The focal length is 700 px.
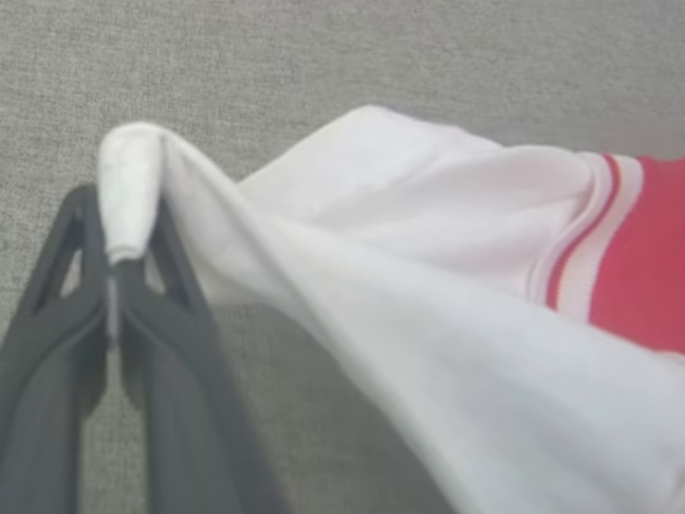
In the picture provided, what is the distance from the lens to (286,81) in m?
0.23

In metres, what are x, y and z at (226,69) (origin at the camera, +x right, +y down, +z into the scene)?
(-0.035, -0.060, 0.219)

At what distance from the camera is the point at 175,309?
7.7 cm

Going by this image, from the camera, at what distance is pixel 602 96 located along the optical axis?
27.2 cm

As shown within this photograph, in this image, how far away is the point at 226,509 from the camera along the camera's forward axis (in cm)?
6.3

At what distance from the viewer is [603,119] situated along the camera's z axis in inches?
10.45

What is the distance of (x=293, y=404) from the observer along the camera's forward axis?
0.17 metres

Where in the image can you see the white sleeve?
(394, 304)

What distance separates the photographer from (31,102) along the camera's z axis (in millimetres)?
185

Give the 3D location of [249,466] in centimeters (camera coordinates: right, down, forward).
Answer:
(-0.8, 1.9, 6.6)

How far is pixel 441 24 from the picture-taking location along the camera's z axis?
0.881 ft
